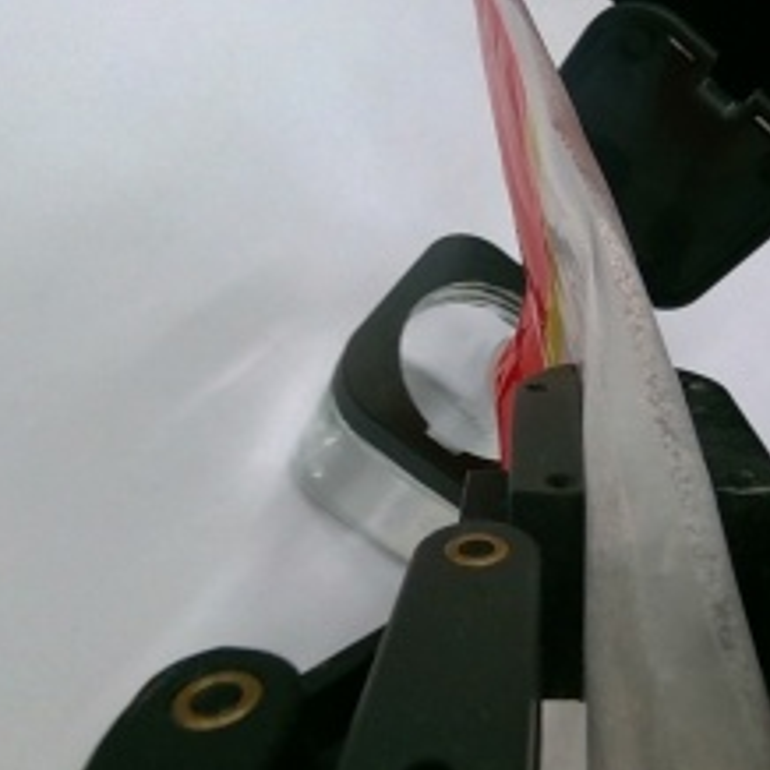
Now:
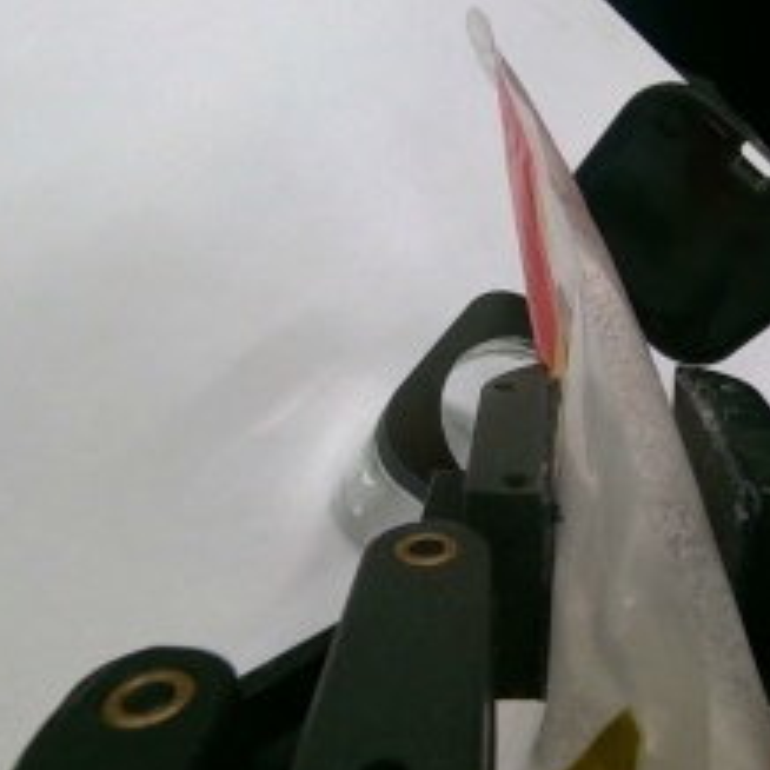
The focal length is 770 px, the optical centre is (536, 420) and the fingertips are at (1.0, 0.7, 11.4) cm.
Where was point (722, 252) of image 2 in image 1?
[690, 184]
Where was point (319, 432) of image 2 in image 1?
[276, 392]
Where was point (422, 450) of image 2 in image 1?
[381, 398]
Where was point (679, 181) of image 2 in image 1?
[643, 108]
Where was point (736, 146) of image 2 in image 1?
[704, 69]
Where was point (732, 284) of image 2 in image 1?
[699, 222]
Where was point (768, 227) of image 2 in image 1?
[736, 157]
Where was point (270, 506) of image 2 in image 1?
[226, 470]
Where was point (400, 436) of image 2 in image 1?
[361, 388]
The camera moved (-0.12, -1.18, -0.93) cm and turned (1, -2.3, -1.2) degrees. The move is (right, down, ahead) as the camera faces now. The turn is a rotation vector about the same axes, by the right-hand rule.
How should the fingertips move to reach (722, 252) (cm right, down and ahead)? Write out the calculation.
Same point in image 1: (690, 184)
Lens distortion: small
Without the rotation = (690, 184) rotated by (-1, 2.3, 1.2) degrees = (726, 200)
Parallax in y = 200 - 252 = -52 px
Pixels from centre = 200 - 420 = -220 px
Depth = (focal length * move down - pixels from centre * move ahead) / parallax = (770 * (-1.18) - (-220) * (-0.93)) / (-52) = (-908.6 - 204.6) / (-52) = -1113.2 / (-52) = 21.4 cm
Right of the camera = (x - centre x) * depth / focal length = (722 - 536) * 21.4 / 770 = 5.2 cm
Down from the camera = (y - centre y) * depth / focal length = (252 - 420) * 21.4 / 770 = -4.7 cm
Offset = (right, down, depth) - fingertips = (5.2, -4.7, 21.4) - (1.0, 0.7, 11.4) = (4.2, -5.4, 10.0) cm
Would the fingertips close on that exact spot? no
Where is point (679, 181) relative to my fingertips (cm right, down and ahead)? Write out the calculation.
Same point in image 1: (643, 108)
Lens distortion: small
Without the rotation = (643, 108) rotated by (-1, 2.3, 1.2) degrees = (680, 124)
Parallax in y = 124 - 181 = -57 px
Pixels from centre = 124 - 420 = -296 px
Depth = (focal length * move down - pixels from centre * move ahead) / parallax = (770 * (-1.18) - (-296) * (-0.93)) / (-57) = (-908.6 - 275.28) / (-57) = -1183.88 / (-57) = 20.8 cm
Right of the camera = (x - centre x) * depth / focal length = (679 - 536) * 20.8 / 770 = 3.9 cm
Down from the camera = (y - centre y) * depth / focal length = (181 - 420) * 20.8 / 770 = -6.5 cm
Offset = (right, down, depth) - fingertips = (3.9, -6.5, 20.8) - (1.0, 0.7, 11.4) = (2.9, -7.2, 9.4) cm
Would the fingertips close on that exact spot? no
